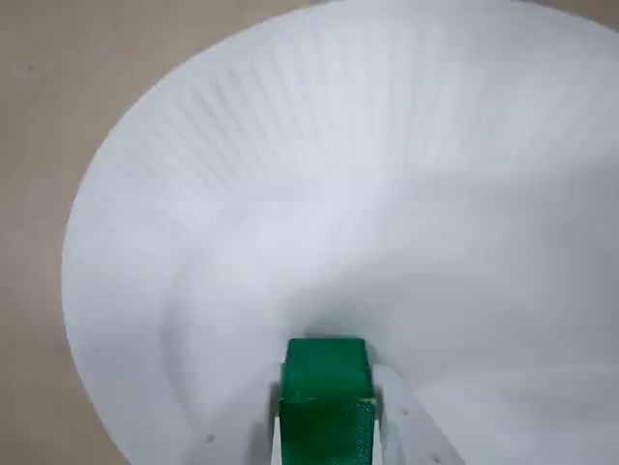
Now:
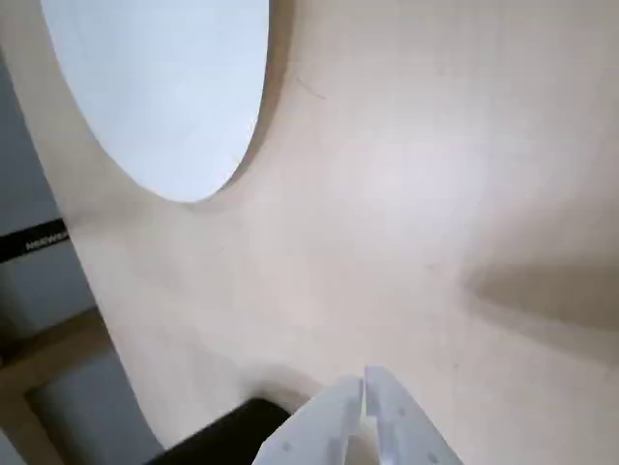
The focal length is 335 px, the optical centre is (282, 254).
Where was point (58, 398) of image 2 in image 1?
out of view
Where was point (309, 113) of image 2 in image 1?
out of view
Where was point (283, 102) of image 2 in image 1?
out of view
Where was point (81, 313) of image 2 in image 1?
out of view
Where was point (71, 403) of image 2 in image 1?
out of view
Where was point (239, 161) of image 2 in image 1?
out of view
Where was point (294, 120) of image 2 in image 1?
out of view
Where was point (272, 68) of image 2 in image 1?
out of view
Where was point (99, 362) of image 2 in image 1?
out of view
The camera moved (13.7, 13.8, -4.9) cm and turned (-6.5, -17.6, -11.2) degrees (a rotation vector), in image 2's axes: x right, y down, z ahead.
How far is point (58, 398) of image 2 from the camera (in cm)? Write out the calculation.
Match in image 1: out of view, so can't triangulate
Estimated depth ≈ 51.1 cm
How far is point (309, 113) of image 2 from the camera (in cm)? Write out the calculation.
Match in image 1: out of view, so can't triangulate
Estimated depth ≈ 8.7 cm
